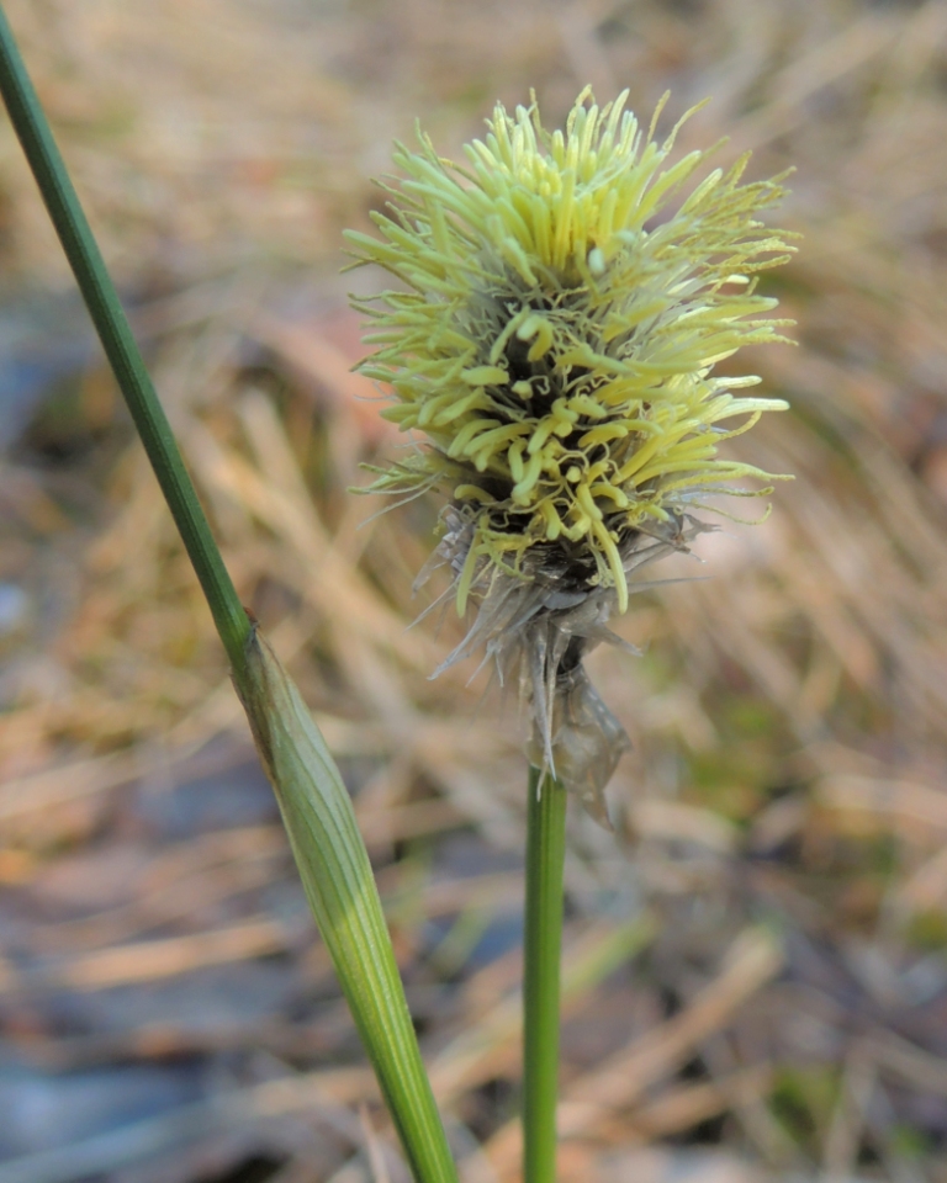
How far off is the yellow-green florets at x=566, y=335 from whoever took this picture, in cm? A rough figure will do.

6 centimeters

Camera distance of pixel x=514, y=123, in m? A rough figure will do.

0.07 meters

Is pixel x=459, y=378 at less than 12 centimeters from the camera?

yes

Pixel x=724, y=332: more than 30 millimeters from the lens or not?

yes

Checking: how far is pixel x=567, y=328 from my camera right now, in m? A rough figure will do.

0.06 meters

